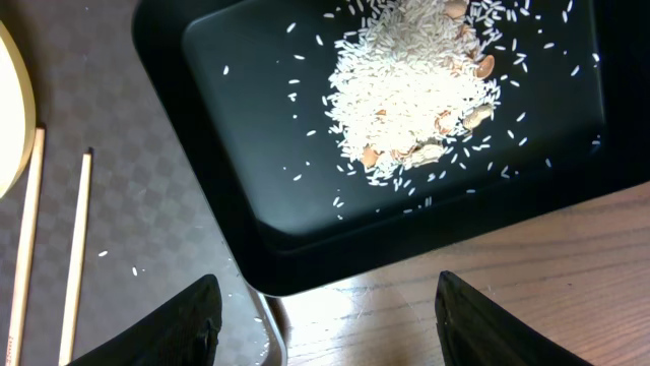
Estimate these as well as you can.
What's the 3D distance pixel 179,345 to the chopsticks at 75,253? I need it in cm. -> about 23.0 centimetres
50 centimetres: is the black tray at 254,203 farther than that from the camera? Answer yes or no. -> no
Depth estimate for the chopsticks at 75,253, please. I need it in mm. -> about 240 millimetres
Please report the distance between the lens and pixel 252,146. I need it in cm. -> about 22.1 centimetres
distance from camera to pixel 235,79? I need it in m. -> about 0.209 metres
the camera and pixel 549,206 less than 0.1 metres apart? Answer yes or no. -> no
